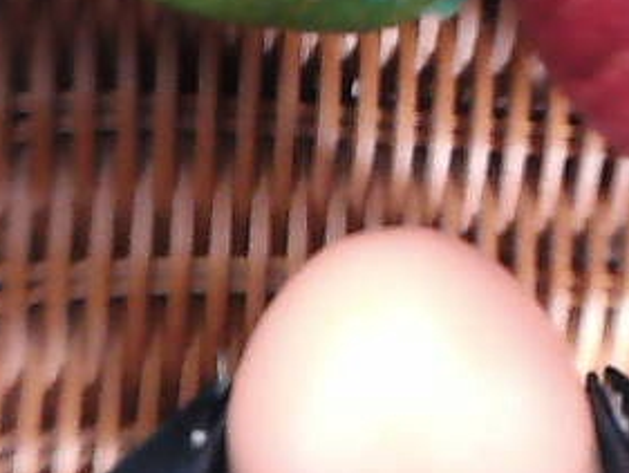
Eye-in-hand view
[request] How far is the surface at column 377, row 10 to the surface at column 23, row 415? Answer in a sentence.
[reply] A string stretched from the surface at column 377, row 10 to the surface at column 23, row 415 would measure 0.075 metres.
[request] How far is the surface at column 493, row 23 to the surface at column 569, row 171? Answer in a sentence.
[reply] A string stretched from the surface at column 493, row 23 to the surface at column 569, row 171 would measure 0.024 metres.
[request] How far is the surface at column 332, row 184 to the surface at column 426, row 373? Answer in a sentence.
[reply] A string stretched from the surface at column 332, row 184 to the surface at column 426, row 373 would measure 0.044 metres.
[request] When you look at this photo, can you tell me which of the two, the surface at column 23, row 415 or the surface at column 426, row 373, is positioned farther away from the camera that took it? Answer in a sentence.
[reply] Of the surface at column 23, row 415 and the surface at column 426, row 373, the camera is farther from the surface at column 23, row 415.
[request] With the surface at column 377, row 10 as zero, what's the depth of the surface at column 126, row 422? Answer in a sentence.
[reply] The offset in depth of the surface at column 126, row 422 relative to the surface at column 377, row 10 is 0.041 metres.
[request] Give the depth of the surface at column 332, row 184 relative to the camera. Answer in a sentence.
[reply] Relative to the camera, the surface at column 332, row 184 sits at a depth of 0.138 metres.
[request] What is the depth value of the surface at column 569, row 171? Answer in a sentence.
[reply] Seen from the camera, the surface at column 569, row 171 lies at a depth of 0.140 metres.
